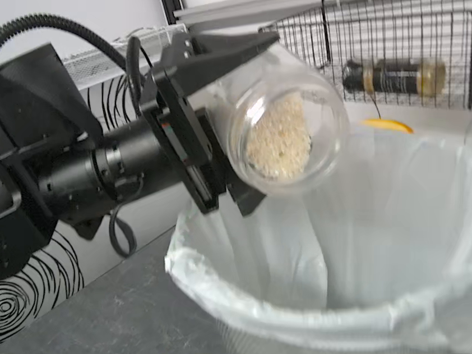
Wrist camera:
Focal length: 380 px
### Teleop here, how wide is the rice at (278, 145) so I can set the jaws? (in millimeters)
44 mm

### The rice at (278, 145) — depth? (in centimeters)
24.9 cm

